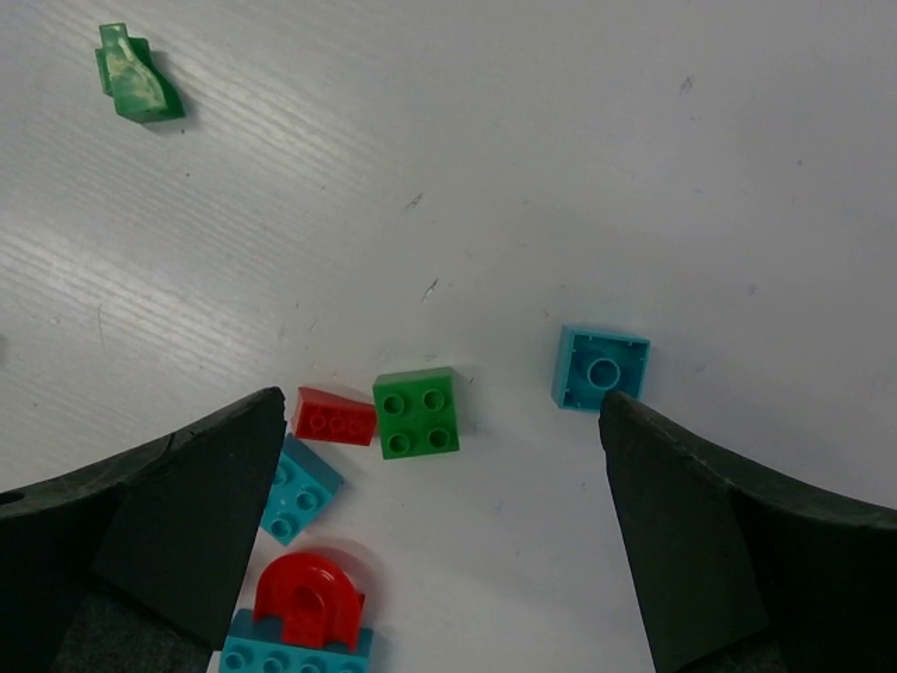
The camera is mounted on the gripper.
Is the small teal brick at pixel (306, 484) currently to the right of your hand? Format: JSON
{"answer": false}
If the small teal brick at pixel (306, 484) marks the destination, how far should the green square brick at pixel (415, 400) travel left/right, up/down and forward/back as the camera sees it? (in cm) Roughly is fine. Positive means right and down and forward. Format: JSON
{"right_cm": -5, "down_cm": 4, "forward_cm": 0}
